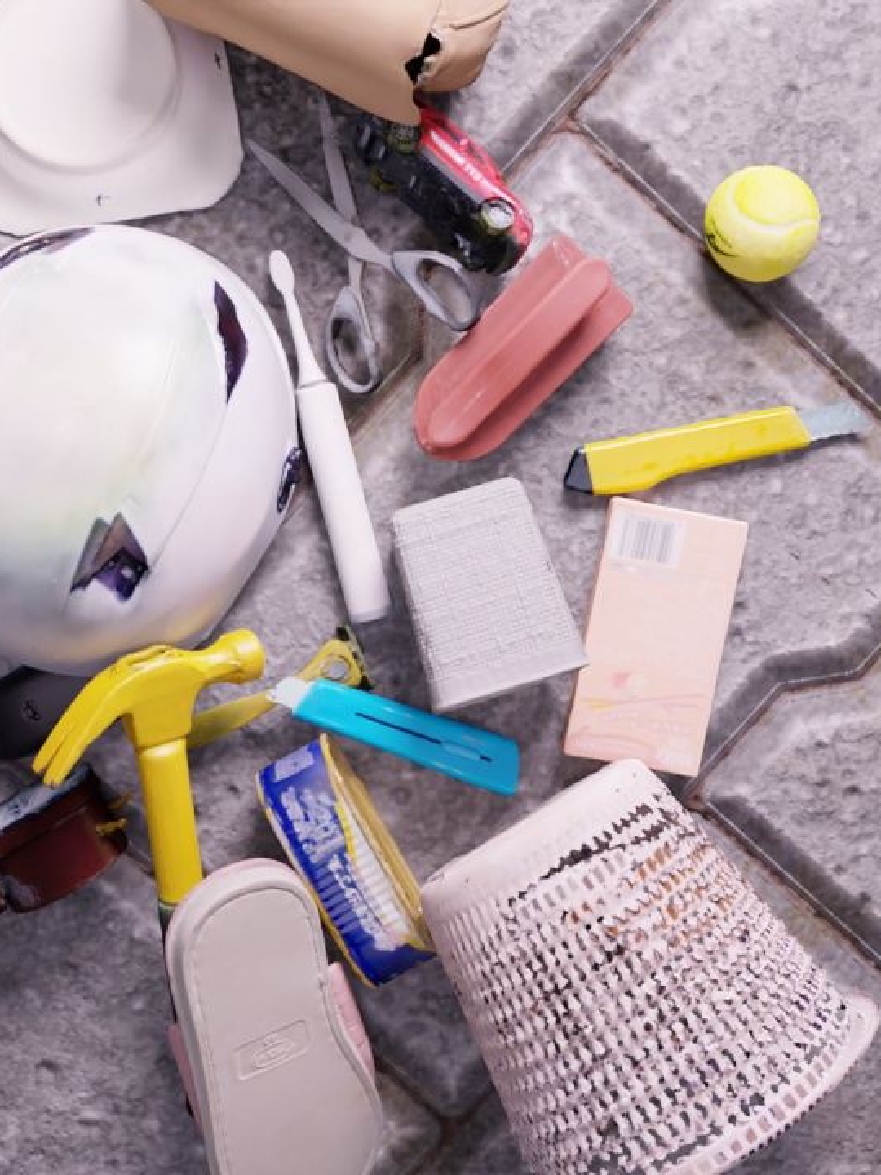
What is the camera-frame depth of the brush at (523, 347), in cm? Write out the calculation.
Edge pixels: (604, 261), (428, 454)
Real size parallel to the image plane ≈ 15.0 cm
Apparent size = √((604 - 428)² + (454 - 261)²) = 261 px
Focal length ≈ 1500 px
Distance from the camera = focal length × real size / apparent size = 1500 × 15.0 / 261 = 86.2 cm
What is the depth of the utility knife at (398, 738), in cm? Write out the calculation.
Edge pixels: (276, 685), (519, 772)
Real size parallel to the image plane ≈ 15.3 cm
Apparent size = √((519 - 276)² + (772 - 685)²) = 258 px
Distance from the camera = focal length × real size / apparent size = 1500 × 15.3 / 258 = 89.0 cm
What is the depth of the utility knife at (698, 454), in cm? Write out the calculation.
Edge pixels: (564, 477), (866, 417)
Real size parallel to the image plane ≈ 18.6 cm
Apparent size = √((866 - 564)² + (477 - 417)²) = 308 px
Distance from the camera = focal length × real size / apparent size = 1500 × 18.6 / 308 = 90.6 cm
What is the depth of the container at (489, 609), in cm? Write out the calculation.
Edge pixels: (448, 494), (508, 692)
Real size parallel to the image plane ≈ 11.8 cm
Apparent size = √((508 - 448)² + (692 - 494)²) = 207 px
Distance from the camera = focal length × real size / apparent size = 1500 × 11.8 / 207 = 85.5 cm
